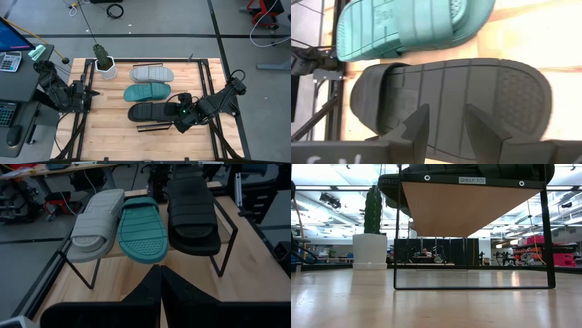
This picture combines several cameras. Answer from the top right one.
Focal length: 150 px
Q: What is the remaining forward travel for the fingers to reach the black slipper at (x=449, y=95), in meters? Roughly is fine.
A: 0.05
